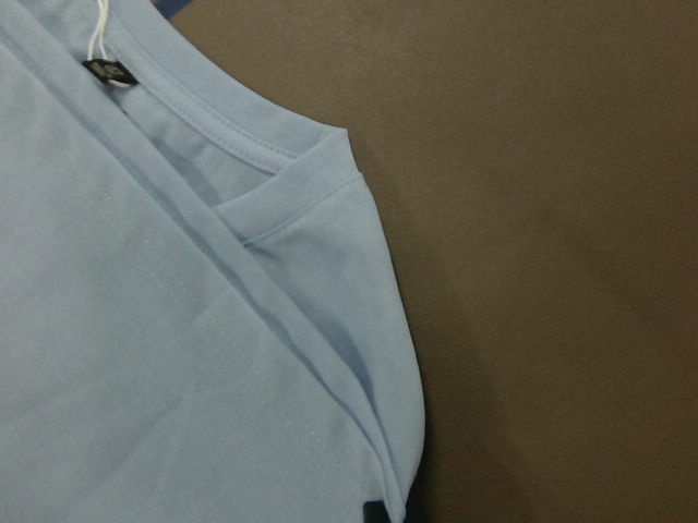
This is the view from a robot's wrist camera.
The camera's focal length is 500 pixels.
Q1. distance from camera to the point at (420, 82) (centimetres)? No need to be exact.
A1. 18 cm

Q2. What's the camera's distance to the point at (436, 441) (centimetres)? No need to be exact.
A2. 16 cm

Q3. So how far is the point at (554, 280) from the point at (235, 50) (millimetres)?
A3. 144 mm

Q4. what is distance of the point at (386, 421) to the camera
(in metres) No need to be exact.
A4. 0.16 m

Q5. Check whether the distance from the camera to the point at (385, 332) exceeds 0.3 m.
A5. Nope

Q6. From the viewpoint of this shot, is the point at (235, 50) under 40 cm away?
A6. Yep

